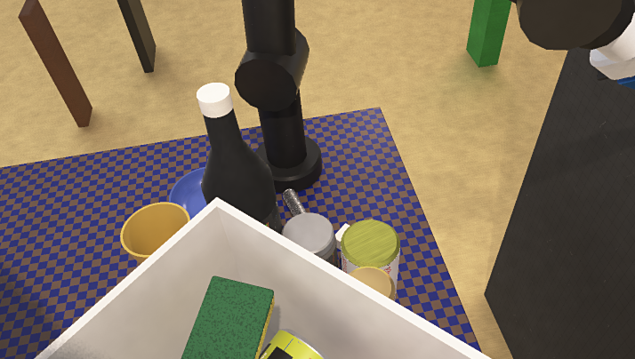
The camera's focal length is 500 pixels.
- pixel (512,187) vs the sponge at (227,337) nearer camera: sponge at (227,337)
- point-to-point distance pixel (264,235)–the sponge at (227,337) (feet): 0.3
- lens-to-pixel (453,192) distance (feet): 5.9
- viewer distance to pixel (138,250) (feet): 2.2
